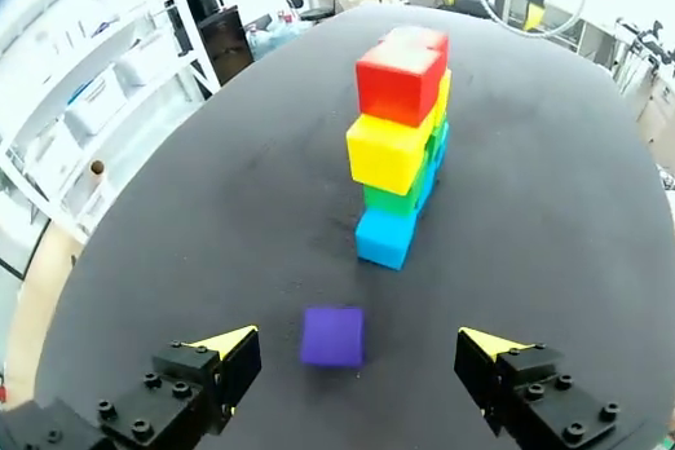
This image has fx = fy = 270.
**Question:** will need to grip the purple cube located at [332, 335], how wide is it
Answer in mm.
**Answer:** 32 millimetres.

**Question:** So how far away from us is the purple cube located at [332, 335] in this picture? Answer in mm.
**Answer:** 131 millimetres.

